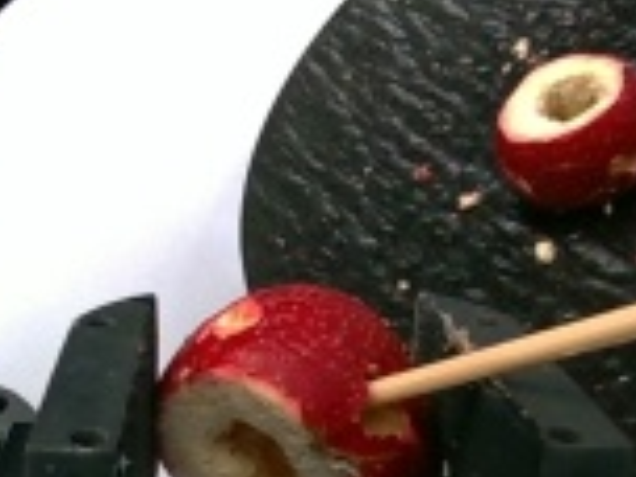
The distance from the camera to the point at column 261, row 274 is 20.6cm.
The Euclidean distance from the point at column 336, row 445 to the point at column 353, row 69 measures 17.8cm.
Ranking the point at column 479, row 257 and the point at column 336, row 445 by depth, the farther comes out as the point at column 479, row 257.
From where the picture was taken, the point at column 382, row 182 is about 22.0cm away.
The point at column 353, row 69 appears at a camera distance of 25.0cm.
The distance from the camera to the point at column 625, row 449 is 7.2cm.
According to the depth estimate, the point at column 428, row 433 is 9.1cm from the camera.
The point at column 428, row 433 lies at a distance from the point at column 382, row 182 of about 13.3cm.
